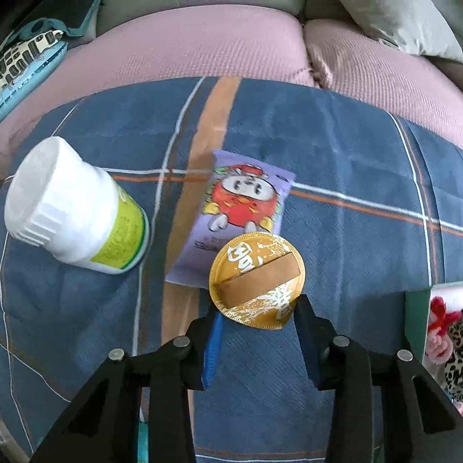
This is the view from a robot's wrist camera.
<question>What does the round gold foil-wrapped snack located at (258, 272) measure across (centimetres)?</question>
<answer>4.6 cm</answer>
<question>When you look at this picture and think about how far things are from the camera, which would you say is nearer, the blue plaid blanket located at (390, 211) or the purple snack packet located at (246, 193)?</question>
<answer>the purple snack packet</answer>
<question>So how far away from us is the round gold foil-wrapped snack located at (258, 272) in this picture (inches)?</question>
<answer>4.1 in</answer>
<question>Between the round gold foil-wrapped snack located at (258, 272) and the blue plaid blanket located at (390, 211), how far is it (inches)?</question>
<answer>5.2 in</answer>
